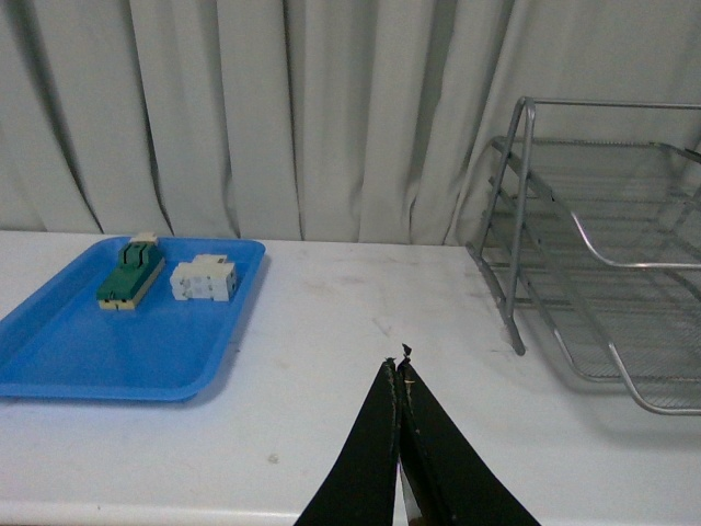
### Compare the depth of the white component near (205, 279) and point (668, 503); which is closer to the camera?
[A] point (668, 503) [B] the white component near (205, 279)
A

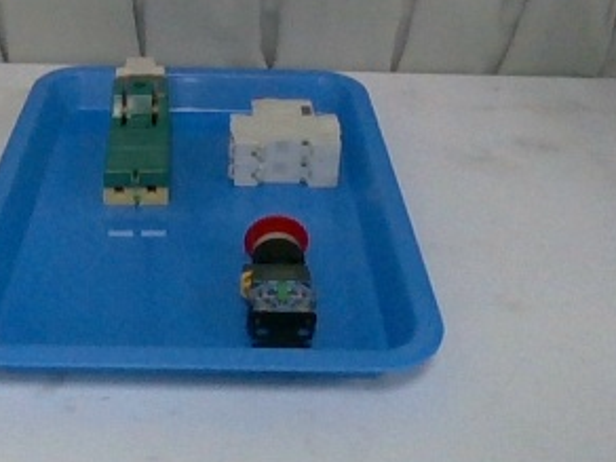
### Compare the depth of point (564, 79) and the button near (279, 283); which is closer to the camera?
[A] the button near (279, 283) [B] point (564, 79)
A

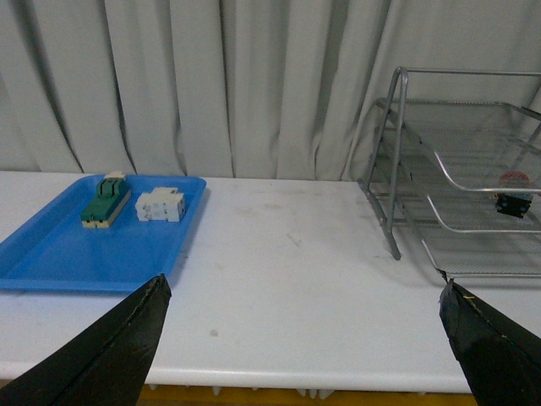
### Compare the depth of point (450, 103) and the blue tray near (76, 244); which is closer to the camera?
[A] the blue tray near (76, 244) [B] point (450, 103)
A

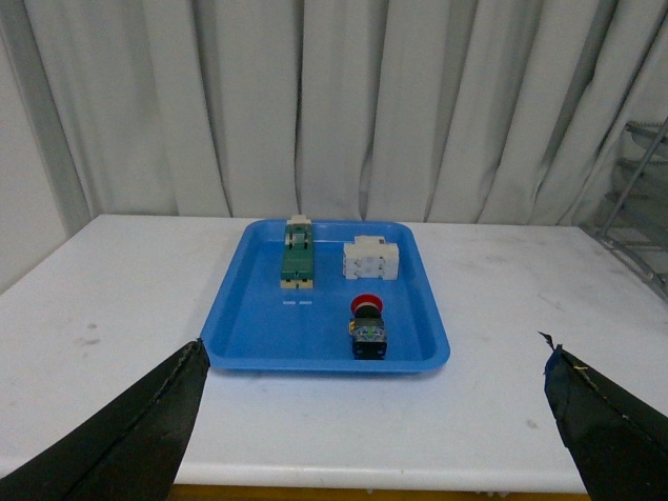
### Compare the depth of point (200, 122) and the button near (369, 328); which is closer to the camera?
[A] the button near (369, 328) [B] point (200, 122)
A

